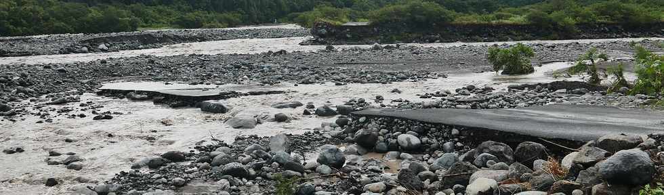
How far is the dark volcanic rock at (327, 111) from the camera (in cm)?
884.4
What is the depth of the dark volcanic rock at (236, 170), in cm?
562.5
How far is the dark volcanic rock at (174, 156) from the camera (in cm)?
647.7
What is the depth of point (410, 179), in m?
5.141
